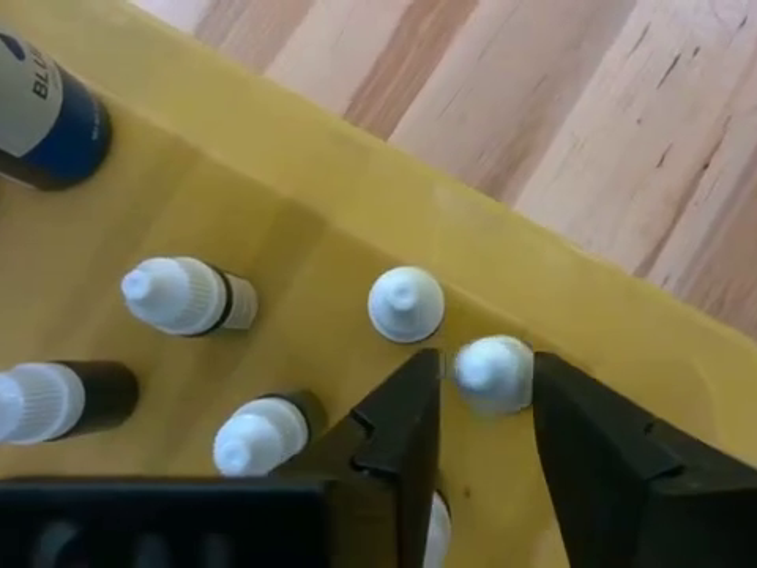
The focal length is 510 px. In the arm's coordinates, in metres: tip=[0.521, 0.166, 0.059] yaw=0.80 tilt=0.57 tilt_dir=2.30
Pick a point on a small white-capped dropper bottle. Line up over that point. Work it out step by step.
Small white-capped dropper bottle: at (491, 374)
Where the gripper would land: (490, 379)
Error right in the image ≈ 0.000 m
Error up in the image ≈ 0.001 m
Image right, in the arm's axes = (cos(yaw), sin(yaw)) = (cos(0.80), sin(0.80)) = (0.697, 0.717)
Image up, in the arm's axes = (-sin(yaw), cos(yaw)) = (-0.717, 0.697)
Move = error right * image right + error up * image up = 0.000 * (0.697, 0.717) + 0.001 * (-0.717, 0.697) = (-0.001, 0.001) m
Goal = tip + move = (0.521, 0.166) + (-0.001, 0.001) = (0.520, 0.167) m
Distance to move = sqrt((-0.001)^2 + 0.001^2) = 0.001 m
Lined up to begin with (within 0.02 m)? 0.001 < 0.02, so yes
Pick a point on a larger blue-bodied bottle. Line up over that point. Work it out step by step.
Larger blue-bodied bottle: at (11, 103)
Where the gripper would land: (490, 379)
Error right in the image ≈ -0.109 m
Error up in the image ≈ 0.061 m
Image right, in the arm's axes = (cos(yaw), sin(yaw)) = (cos(0.80), sin(0.80)) = (0.697, 0.717)
Image up, in the arm's axes = (-sin(yaw), cos(yaw)) = (-0.717, 0.697)
Move = error right * image right + error up * image up = -0.109 * (0.697, 0.717) + 0.061 * (-0.717, 0.697) = (-0.120, -0.036) m
Goal = tip + move = (0.521, 0.166) + (-0.120, -0.036) = (0.401, 0.130) m
Distance to move = sqrt((-0.120)^2 + (-0.036)^2) = 0.125 m
Lined up to begin with (within 0.02 m)? 0.125 >= 0.02, so no
